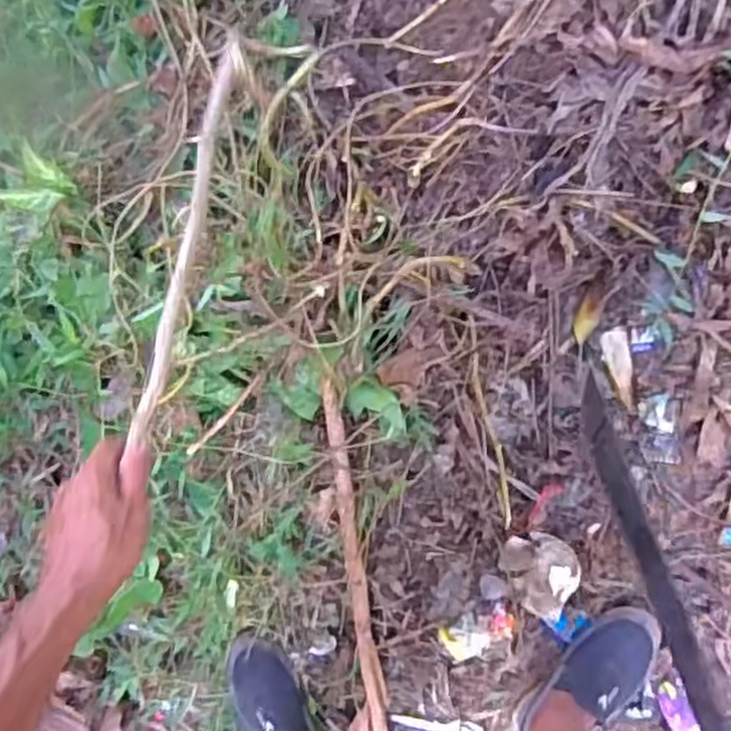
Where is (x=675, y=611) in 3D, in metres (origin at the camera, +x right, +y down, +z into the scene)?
(0.246, 0.197, 0.632)

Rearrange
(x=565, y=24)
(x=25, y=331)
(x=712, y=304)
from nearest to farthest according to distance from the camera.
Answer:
1. (x=565, y=24)
2. (x=712, y=304)
3. (x=25, y=331)

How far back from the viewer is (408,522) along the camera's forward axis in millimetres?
1141

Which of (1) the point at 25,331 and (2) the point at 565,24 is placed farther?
(1) the point at 25,331

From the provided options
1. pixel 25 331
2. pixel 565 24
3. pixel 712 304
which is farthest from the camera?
pixel 25 331

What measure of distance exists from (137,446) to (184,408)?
48.5 cm

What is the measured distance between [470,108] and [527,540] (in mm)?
595

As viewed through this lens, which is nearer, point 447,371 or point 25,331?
point 447,371

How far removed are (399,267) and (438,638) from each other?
1.893 ft

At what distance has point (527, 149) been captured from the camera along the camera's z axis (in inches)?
37.18

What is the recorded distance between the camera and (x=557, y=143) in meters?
0.926

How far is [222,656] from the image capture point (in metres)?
1.181

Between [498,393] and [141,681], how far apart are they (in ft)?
2.321

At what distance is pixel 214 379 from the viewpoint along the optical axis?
3.517ft

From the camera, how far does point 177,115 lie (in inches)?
37.81

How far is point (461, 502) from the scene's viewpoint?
44.34 inches

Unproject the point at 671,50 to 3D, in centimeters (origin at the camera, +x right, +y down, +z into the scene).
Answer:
(34.6, -36.0, 88.4)

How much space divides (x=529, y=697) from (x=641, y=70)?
883 millimetres

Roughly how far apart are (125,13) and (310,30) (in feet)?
0.805

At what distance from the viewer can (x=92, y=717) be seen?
1.167 m

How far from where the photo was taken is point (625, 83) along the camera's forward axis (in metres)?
0.896

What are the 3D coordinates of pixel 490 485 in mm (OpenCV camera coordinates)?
(175, 172, 1106)
